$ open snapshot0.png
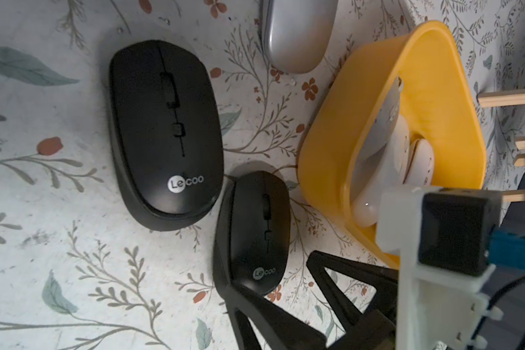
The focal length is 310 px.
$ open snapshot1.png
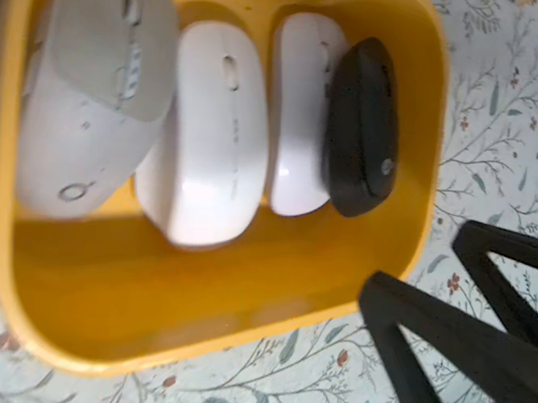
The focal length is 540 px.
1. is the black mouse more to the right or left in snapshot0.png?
Left
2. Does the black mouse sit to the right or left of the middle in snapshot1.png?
Right
